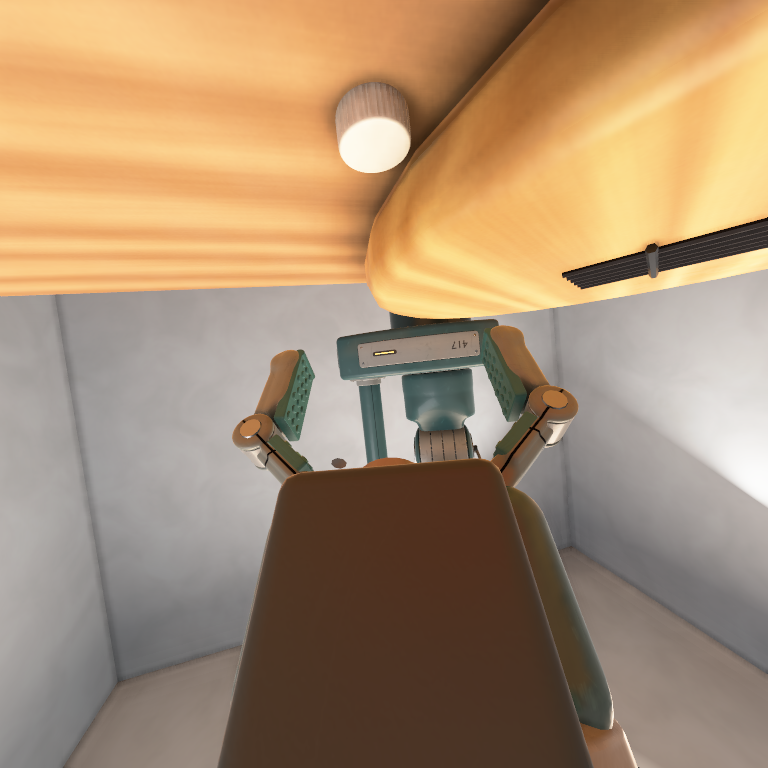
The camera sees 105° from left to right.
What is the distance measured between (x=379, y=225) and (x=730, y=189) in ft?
0.514

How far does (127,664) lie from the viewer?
194.6 centimetres

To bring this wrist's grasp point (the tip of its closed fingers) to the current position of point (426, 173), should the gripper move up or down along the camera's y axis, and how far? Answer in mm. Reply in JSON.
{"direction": "up", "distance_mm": 78}

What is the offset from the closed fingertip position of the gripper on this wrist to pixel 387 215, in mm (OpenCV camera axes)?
(-2, -81, 43)

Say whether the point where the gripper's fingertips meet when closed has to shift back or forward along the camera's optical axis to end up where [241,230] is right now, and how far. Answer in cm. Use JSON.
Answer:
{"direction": "forward", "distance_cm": 7.7}

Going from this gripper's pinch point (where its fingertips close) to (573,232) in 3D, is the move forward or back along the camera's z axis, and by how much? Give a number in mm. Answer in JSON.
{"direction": "forward", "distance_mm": 28}

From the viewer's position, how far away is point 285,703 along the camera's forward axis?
0.086 feet

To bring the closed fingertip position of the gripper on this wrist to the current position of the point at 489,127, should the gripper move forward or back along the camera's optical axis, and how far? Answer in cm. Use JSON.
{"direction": "back", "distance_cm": 2.1}

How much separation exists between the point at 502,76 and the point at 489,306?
253 millimetres

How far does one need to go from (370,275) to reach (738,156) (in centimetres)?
17.7

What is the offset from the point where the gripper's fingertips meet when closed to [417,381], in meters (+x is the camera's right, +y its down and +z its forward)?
(0.060, 0.008, 0.435)

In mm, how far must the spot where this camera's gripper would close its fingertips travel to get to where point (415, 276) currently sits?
94

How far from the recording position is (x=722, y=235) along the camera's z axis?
166 millimetres

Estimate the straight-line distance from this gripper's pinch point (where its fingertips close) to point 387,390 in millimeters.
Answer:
2207

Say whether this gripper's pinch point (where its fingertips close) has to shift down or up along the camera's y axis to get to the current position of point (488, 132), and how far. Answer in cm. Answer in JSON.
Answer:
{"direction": "up", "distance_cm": 7.3}

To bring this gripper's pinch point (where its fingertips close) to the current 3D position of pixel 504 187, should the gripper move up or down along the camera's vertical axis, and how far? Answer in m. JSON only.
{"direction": "up", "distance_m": 0.058}

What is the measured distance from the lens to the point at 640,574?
2.185 metres

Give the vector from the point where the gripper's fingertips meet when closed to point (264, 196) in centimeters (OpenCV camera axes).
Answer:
(-7.1, -9.2, 4.4)

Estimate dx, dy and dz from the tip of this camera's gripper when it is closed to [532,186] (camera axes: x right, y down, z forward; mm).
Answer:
(49, -57, -17)

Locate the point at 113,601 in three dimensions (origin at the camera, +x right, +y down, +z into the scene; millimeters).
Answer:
(-1788, 1437, 1919)
